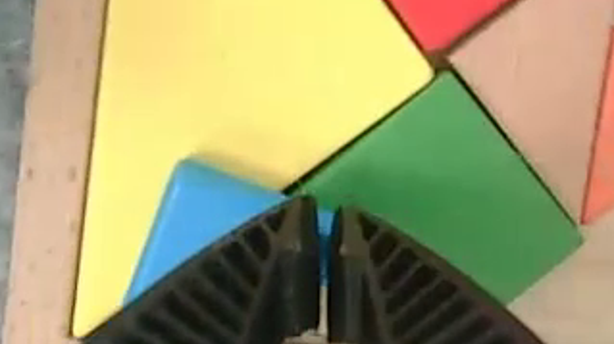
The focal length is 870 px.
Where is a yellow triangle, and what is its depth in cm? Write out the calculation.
Pixel: (216, 33)
Opposite edges: (109, 11), (417, 44)
Span in the image = √((417 - 109)² + (44 - 11)²) = 310 px
Real span ≈ 4.7 cm
Depth = focal length × real span / span in the image = 870 × 4.7 / 310 = 13.2 cm
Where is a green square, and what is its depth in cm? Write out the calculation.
Pixel: (447, 177)
Opposite edges: (373, 127), (510, 298)
Span in the image = √((510 - 373)² + (298 - 127)²) = 219 px
Real span ≈ 3.6 cm
Depth = focal length × real span / span in the image = 870 × 3.6 / 219 = 14.3 cm
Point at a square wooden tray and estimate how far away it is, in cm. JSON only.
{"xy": [47, 33], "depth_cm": 13.1}
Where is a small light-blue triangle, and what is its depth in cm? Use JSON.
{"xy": [193, 216], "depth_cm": 12.7}
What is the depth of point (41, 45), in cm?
13.1
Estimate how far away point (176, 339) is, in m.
0.096
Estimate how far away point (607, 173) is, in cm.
14.1
